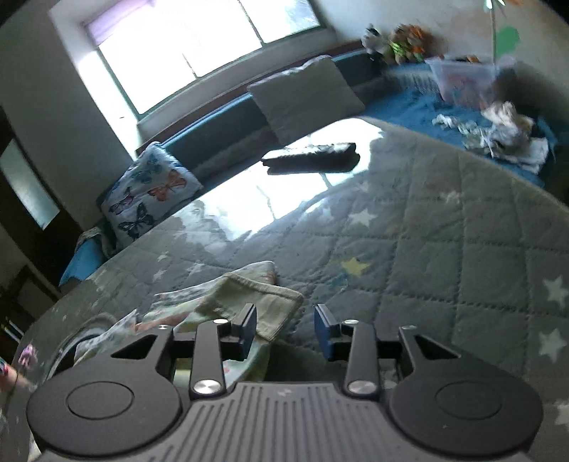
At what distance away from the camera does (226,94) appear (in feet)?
6.037

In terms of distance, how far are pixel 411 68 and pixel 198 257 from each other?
163.5cm

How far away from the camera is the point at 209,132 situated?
1569mm

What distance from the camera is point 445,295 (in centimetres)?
14.6

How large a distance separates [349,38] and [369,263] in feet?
8.293

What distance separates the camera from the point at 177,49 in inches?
71.66

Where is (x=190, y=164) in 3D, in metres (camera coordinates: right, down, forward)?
(-0.630, -0.542, 1.625)

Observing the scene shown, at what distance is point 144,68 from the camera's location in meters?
1.828

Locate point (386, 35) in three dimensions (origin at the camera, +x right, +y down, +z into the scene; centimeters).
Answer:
(73.2, -152.0, 134.8)

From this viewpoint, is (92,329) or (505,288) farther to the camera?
(92,329)

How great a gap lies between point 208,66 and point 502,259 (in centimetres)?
266.7

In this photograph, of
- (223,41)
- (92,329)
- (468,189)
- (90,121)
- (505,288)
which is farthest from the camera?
(223,41)

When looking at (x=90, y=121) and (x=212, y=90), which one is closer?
(x=90, y=121)

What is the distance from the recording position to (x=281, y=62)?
2.005 meters

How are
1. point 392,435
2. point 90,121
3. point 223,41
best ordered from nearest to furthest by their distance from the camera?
point 392,435, point 90,121, point 223,41

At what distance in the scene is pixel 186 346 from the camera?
3.27 inches

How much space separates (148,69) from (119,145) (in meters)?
0.998

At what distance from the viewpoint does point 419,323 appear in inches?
5.59

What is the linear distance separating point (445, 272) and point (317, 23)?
9.373 feet

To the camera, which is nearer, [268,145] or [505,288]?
[505,288]

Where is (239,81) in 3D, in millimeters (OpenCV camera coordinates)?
(-410, -1485, 2023)

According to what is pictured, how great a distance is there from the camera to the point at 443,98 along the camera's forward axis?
3.367 feet

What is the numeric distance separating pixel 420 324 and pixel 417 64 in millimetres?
1661
